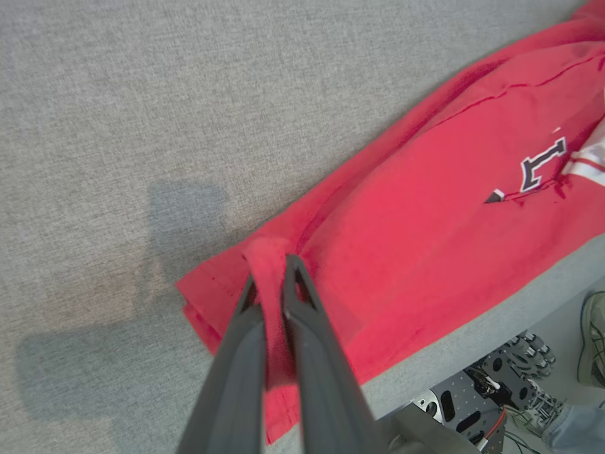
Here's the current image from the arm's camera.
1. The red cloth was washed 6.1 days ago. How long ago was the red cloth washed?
The red cloth was washed 6.1 days ago.
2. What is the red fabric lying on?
A grey fabric-like surface
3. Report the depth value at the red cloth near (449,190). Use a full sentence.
The depth at the red cloth near (449,190) is 0.172 m.
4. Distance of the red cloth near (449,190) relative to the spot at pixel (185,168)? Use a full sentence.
From the spot at pixel (185,168) to the red cloth near (449,190) it is 0.138 m.
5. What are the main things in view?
Red cloth, grey surface, gripper fingers, metal mechanical parts, wires, part of a shoe
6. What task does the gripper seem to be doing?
Picking up or folding fabric
